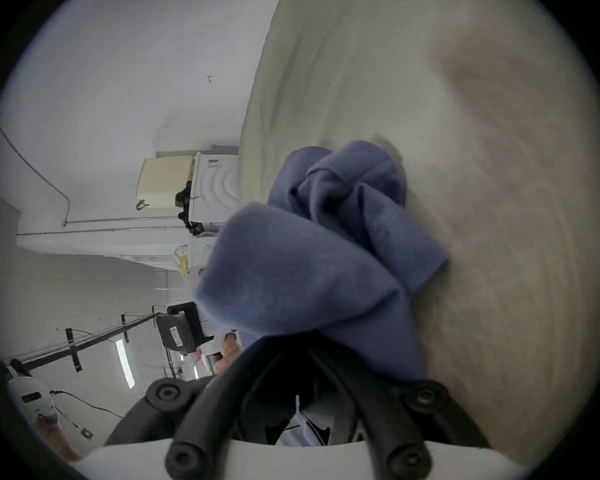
> How distant is the surface at (179, 173) from the surface at (158, 226)?
around 0.94 m
> distance from camera to the surface at (174, 282)?
around 3.36 m
> Distance from camera to the surface at (231, 211): does it exceed 0.7 m?
yes
> Please tell me the depth of the surface at (141, 282) as seen from the camera.
around 3.08 m
> Say whether the surface at (182, 154) is located less than 2.5 m from the camera that shot this.
yes
> Check if the surface at (158, 226) is closer to camera than the surface at (179, 173).
no
> Report the depth value at the surface at (233, 136).
around 1.23 m
> how far is it the surface at (182, 154) to the surface at (231, 211)
around 0.76 m
